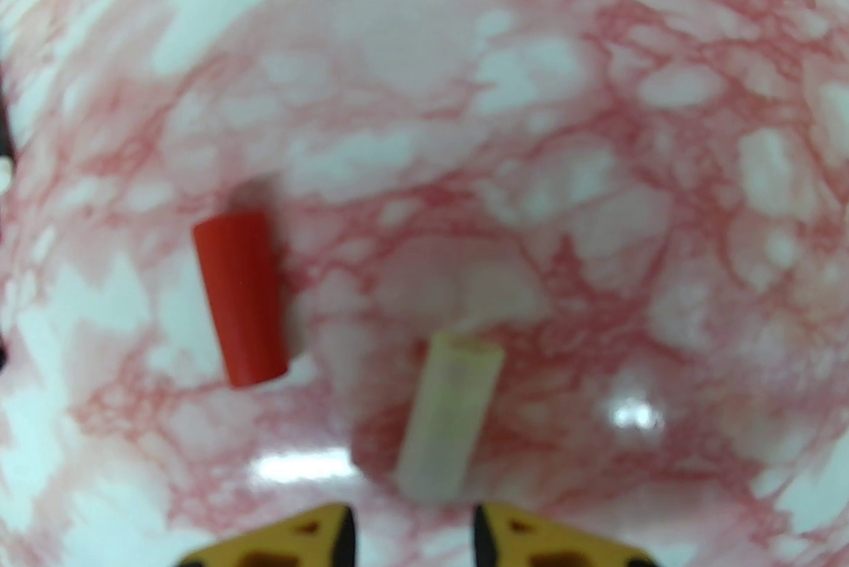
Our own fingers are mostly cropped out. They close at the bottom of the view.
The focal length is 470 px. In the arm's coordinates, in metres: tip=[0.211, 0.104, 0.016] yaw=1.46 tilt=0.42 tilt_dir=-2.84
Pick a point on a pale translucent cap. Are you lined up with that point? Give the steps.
Pale translucent cap: pixel (453, 414)
Spot straight below the gripper: (436, 496)
Error right in the picture ≈ 0.004 m
Error up in the picture ≈ 0.023 m
Picture right, in the arm's axes = (cos(yaw), sin(yaw)) = (cos(1.46), sin(1.46)) = (0.111, 0.994)
Picture up, in the arm's axes = (-sin(yaw), cos(yaw)) = (-0.994, 0.111)
Move = error right × picture right + error up × picture up = 0.004 × (0.111, 0.994) + 0.023 × (-0.994, 0.111) = (-0.022, 0.007) m
Goal = tip + move = (0.211, 0.104) + (-0.022, 0.007) = (0.189, 0.111) m
Length of the move = √((-0.022)² + 0.007²) = 0.023 m
Lined up (within 0.02 m)? 0.023 ≥ 0.02, so no
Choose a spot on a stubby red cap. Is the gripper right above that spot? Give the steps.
Stubby red cap: pixel (238, 298)
Spot straight below the gripper: (436, 496)
Error right in the picture ≈ -0.042 m
Error up in the picture ≈ 0.048 m
Picture right, in the arm's axes = (cos(yaw), sin(yaw)) = (cos(1.46), sin(1.46)) = (0.111, 0.994)
Picture up, in the arm's axes = (-sin(yaw), cos(yaw)) = (-0.994, 0.111)
Move = error right × picture right + error up × picture up = -0.042 × (0.111, 0.994) + 0.048 × (-0.994, 0.111) = (-0.052, -0.036) m
Goal = tip + move = (0.211, 0.104) + (-0.052, -0.036) = (0.159, 0.068) m
Length of the move = √((-0.052)² + (-0.036)²) = 0.063 m
Lined up (within 0.02 m)? 0.063 ≥ 0.02, so no
